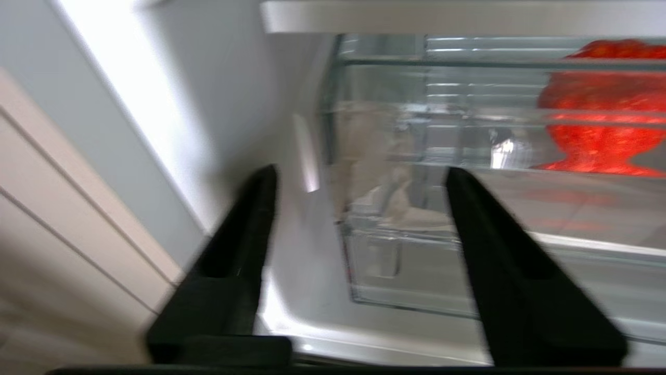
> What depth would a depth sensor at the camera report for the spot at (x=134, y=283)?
9.5 inches.
